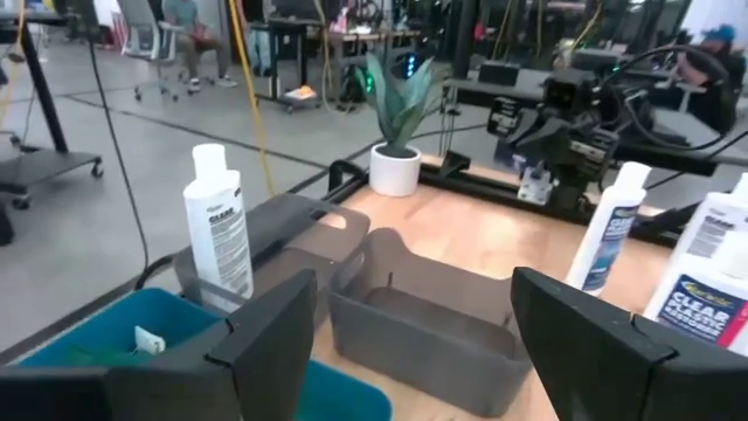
* **the small white bottle at (x=622, y=198) distance from fingertips:** 41.0 centimeters
